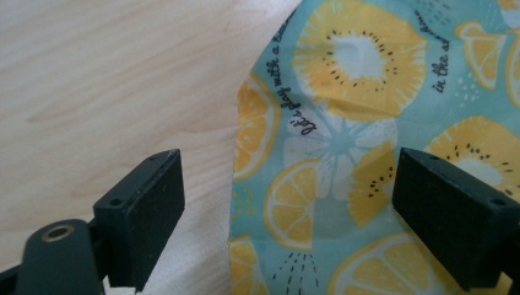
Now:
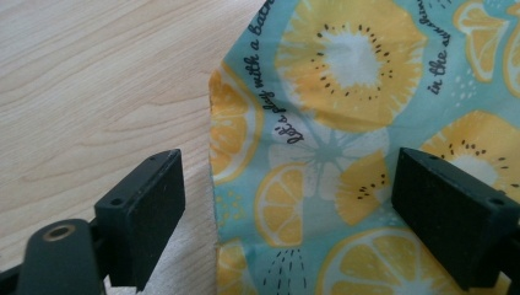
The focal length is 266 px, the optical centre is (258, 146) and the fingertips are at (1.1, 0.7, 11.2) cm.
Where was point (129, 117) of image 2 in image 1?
[167, 142]
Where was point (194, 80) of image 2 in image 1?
[225, 111]
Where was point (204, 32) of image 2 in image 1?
[233, 68]
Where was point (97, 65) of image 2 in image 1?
[139, 95]
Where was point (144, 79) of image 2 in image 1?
[180, 108]
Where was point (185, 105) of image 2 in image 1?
[217, 133]
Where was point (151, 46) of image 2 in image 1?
[187, 79]
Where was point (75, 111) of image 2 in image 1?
[119, 134]
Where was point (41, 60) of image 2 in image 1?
[89, 89]
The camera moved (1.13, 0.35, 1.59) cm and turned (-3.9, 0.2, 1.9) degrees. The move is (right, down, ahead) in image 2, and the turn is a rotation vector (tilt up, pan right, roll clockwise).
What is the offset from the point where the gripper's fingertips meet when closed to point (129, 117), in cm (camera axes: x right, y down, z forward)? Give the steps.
In image 1: (167, 142)
Lens distortion: small
With the camera's turn undone = (167, 142) rotated by (3.9, -0.2, -1.9) degrees = (165, 127)
Parallax in x = 165 - 129 = 36 px
Pixels from centre = 165 - 258 = -93 px
Depth = (focal length * move right - pixels from centre * move ahead) / parallax = (266 * 1.13 - (-93) * 1.59) / 36 = (300.58 - (-147.87)) / 36 = 448.45 / 36 = 12.5 cm
Right of the camera = (x - centre x) * depth / focal length = (129 - 258) * 12.5 / 266 = -6.1 cm
Down from the camera = (y - centre y) * depth / focal length = (117 - 146) * 12.5 / 266 = -1.4 cm
Offset = (right, down, depth) - fingertips = (-6.1, -1.4, 12.5) - (1.1, 0.7, 11.2) = (-7.2, -2.1, 1.3) cm
Between the fingers? no
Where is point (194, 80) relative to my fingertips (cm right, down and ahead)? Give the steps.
In image 1: (225, 111)
Lens distortion: small
With the camera's turn undone = (225, 111) rotated by (3.9, -0.2, -1.9) degrees = (222, 94)
Parallax in x = 222 - 194 = 28 px
Pixels from centre = 222 - 258 = -36 px
Depth = (focal length * move right - pixels from centre * move ahead) / parallax = (266 * 1.13 - (-36) * 1.59) / 28 = (300.58 - (-57.24)) / 28 = 357.82 / 28 = 12.8 cm
Right of the camera = (x - centre x) * depth / focal length = (194 - 258) * 12.8 / 266 = -3.1 cm
Down from the camera = (y - centre y) * depth / focal length = (80 - 146) * 12.8 / 266 = -3.2 cm
Offset = (right, down, depth) - fingertips = (-3.1, -3.2, 12.8) - (1.1, 0.7, 11.2) = (-4.2, -3.9, 1.6) cm
Between the fingers? no
